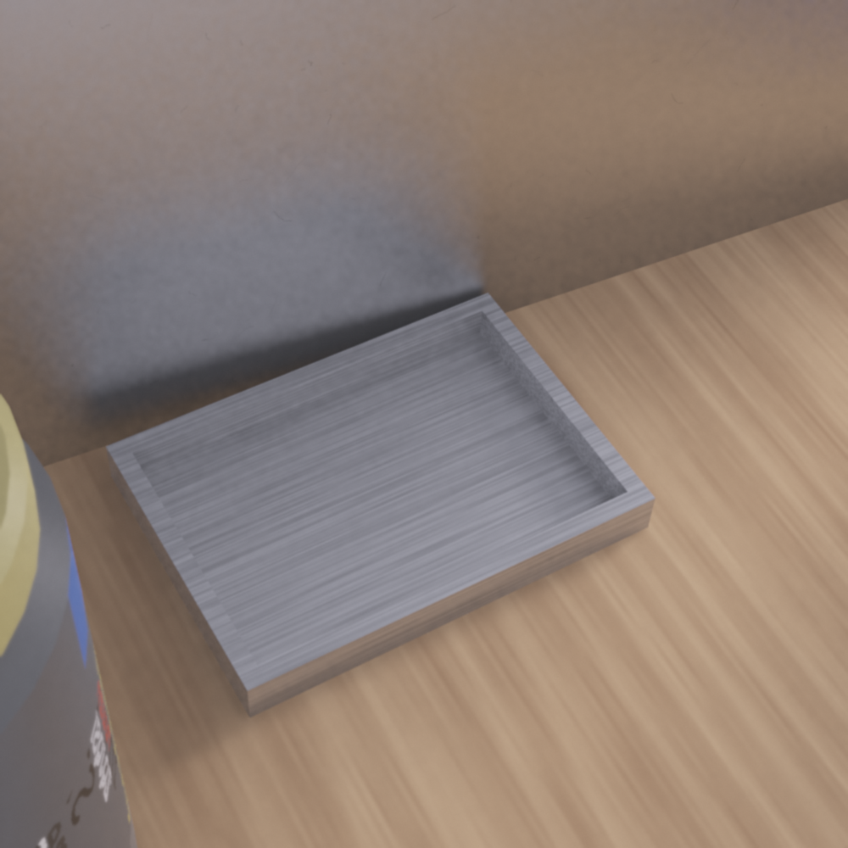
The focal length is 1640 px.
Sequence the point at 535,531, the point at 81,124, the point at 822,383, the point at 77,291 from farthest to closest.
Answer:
1. the point at 822,383
2. the point at 535,531
3. the point at 77,291
4. the point at 81,124

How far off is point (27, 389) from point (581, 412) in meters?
0.12

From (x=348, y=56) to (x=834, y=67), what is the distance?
0.14 meters

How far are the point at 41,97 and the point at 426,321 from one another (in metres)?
0.12

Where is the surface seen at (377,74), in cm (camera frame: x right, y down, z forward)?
(-0.9, -7.1, 33.4)

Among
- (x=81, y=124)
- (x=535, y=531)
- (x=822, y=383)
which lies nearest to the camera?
(x=81, y=124)

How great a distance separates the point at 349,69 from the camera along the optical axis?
330 millimetres

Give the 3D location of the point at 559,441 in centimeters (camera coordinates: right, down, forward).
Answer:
(3.2, 0.4, 38.4)

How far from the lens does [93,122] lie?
0.31 metres

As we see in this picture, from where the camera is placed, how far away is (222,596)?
1.158 ft

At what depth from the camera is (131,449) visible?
0.37m

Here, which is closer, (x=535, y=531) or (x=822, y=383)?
(x=535, y=531)

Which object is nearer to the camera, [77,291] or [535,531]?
[77,291]

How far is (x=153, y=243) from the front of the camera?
0.34m

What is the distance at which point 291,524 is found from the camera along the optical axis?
0.37 meters

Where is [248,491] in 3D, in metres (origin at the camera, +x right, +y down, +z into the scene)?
(-0.040, 0.015, 0.371)

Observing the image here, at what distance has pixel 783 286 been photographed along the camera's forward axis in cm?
42.3

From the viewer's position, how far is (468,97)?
350 millimetres

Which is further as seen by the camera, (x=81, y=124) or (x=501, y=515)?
(x=501, y=515)

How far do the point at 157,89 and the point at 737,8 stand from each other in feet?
0.45

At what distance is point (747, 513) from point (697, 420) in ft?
0.09

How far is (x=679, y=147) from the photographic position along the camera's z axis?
0.40 metres

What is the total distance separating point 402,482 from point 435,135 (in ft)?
0.26
